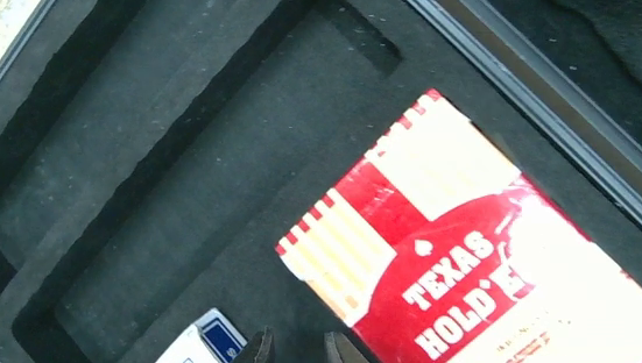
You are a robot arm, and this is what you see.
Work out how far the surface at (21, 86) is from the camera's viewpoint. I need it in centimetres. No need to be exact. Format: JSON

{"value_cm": 18}

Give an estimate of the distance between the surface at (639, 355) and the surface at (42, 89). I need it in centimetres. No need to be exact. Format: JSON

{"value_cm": 21}

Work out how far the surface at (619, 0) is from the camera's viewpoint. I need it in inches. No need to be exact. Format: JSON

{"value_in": 5}

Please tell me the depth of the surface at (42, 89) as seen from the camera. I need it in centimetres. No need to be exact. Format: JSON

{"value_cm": 19}

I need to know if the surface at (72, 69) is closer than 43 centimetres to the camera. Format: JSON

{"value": true}

